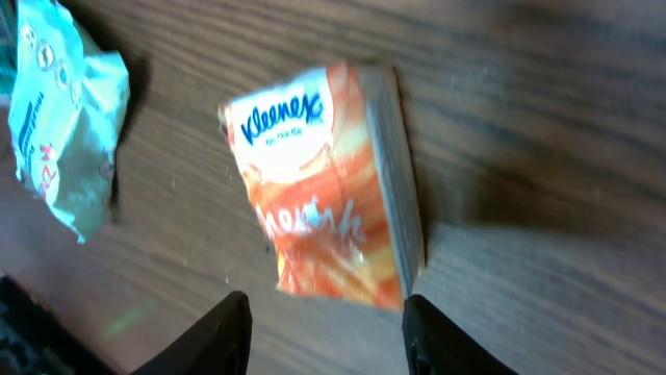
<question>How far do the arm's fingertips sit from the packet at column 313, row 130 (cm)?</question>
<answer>Around 5.0 cm.</answer>
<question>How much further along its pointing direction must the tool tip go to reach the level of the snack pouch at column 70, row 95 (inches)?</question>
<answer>Around 3.1 in.</answer>
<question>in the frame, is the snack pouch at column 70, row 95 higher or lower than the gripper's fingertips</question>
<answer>Higher.</answer>
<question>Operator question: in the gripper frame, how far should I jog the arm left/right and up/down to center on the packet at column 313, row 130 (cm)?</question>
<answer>Left by 0.4 cm / up by 4.7 cm.</answer>
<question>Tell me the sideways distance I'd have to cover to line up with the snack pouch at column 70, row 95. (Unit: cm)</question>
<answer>Left by 11.5 cm.</answer>
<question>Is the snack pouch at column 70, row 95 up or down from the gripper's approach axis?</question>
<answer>Up.</answer>
